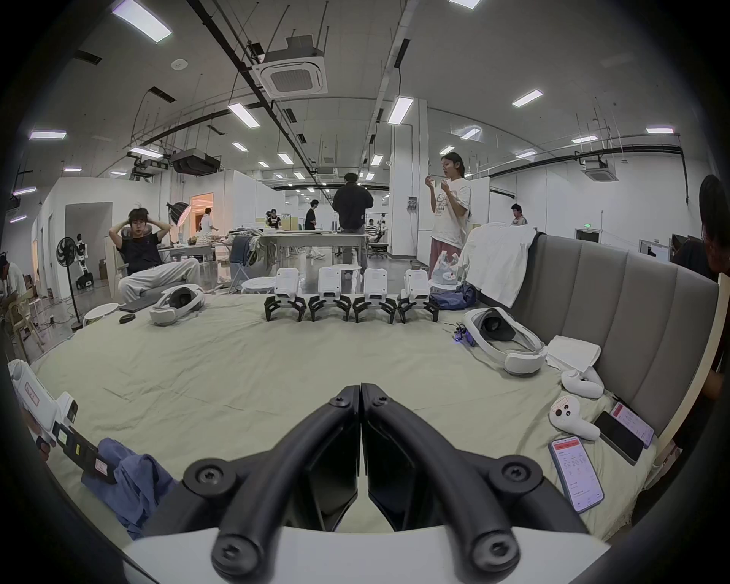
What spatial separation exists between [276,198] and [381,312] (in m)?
8.030

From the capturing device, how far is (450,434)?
300mm

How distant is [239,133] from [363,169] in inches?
184.93

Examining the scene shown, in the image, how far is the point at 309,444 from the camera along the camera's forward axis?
2.26 inches

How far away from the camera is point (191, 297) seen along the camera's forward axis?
79.8cm

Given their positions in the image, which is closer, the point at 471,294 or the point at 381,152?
the point at 471,294

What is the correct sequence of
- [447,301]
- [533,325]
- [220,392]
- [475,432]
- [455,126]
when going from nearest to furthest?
[475,432]
[220,392]
[533,325]
[447,301]
[455,126]

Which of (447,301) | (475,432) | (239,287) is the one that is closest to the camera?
(475,432)

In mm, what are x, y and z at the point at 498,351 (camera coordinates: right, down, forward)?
(330, 147, 460)

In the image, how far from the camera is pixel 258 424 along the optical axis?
11.91 inches

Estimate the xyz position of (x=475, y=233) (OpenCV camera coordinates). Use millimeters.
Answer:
(531, -284, 934)

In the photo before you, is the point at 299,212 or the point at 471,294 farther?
the point at 299,212

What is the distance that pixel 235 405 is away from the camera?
333 millimetres

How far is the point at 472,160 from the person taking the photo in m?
6.485

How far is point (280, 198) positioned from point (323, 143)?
8.659ft

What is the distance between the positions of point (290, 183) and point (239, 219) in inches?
100.28

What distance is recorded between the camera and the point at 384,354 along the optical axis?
56.2 cm

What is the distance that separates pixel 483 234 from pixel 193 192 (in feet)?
27.653

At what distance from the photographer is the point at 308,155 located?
706.7 centimetres

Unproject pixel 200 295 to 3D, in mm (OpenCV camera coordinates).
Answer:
(-765, 13, 813)

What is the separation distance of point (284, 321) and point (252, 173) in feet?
28.167

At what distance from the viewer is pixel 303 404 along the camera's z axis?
1.206 ft

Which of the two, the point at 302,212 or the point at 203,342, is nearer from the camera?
the point at 203,342
